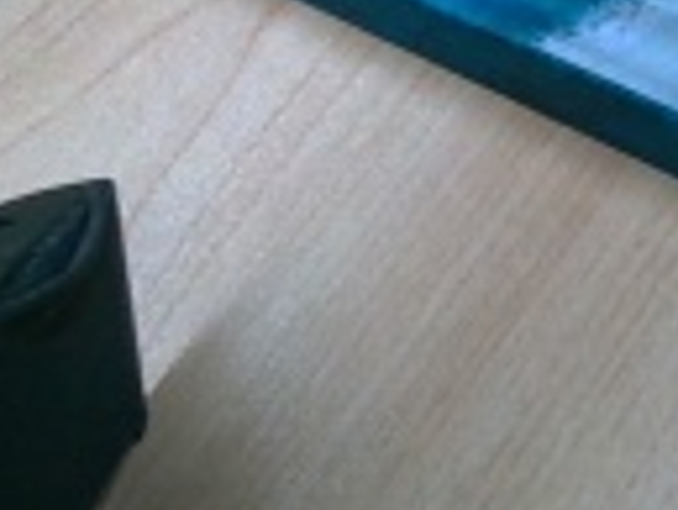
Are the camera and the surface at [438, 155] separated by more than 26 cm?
Nope.

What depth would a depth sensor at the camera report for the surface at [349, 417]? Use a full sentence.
The surface at [349, 417] sits 10.2 cm from the camera.

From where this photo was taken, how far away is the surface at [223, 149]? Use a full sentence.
The camera depth at the surface at [223, 149] is 11.5 cm.

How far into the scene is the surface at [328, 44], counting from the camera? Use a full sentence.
The surface at [328, 44] sits 11.9 cm from the camera.

